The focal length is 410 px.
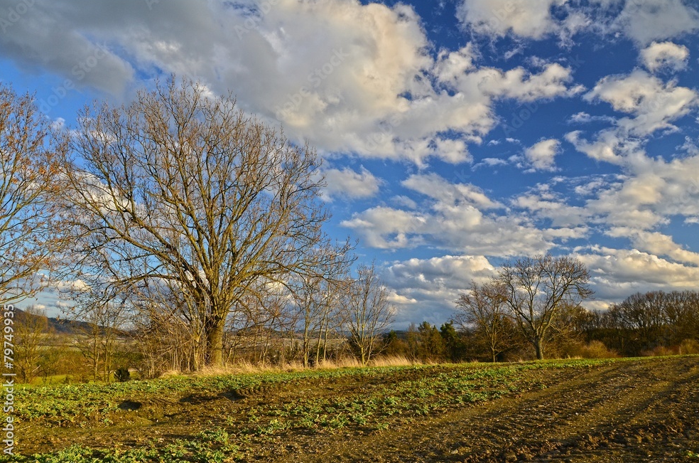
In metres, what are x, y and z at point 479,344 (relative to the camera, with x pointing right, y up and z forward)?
(16.93, -14.70, 53.97)

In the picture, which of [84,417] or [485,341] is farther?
[485,341]

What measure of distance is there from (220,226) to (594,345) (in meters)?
44.8

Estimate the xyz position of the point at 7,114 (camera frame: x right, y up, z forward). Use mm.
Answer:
(-8755, 2979, 10562)

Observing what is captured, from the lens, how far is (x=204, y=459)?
4824 millimetres

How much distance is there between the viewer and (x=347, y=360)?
20.8 meters

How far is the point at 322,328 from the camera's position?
3898cm

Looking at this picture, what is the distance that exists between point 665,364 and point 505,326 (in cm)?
3903

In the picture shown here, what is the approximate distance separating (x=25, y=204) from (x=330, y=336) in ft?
108

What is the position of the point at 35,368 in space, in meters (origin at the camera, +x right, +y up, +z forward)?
(-23.39, -10.23, 30.83)

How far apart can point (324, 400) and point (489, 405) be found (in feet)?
10.6

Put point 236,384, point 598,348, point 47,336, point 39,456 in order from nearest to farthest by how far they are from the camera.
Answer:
point 39,456 < point 236,384 < point 47,336 < point 598,348

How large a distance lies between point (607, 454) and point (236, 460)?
439 centimetres

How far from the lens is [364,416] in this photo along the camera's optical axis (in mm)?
6962

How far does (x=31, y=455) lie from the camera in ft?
15.5

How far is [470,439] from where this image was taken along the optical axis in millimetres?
5685

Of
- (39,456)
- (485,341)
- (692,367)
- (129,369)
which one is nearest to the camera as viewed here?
(39,456)

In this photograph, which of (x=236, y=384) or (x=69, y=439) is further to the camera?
(x=236, y=384)

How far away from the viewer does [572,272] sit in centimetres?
4184

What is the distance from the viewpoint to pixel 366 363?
68.8 feet

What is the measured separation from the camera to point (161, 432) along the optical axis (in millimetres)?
6051

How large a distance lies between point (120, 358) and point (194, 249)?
26895 mm

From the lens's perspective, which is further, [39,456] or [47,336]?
[47,336]
